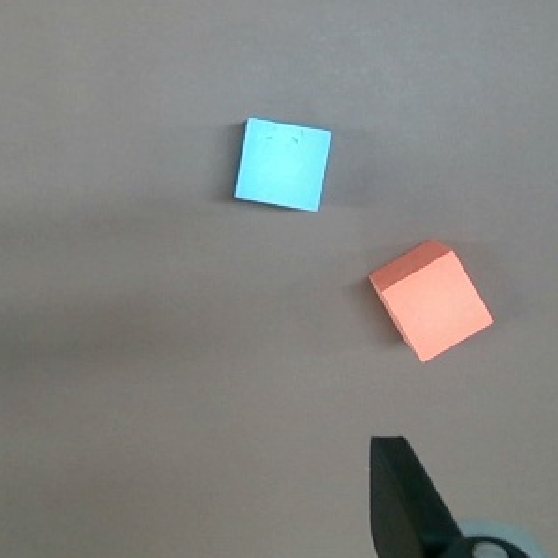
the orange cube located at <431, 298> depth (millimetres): 527
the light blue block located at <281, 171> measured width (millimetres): 61
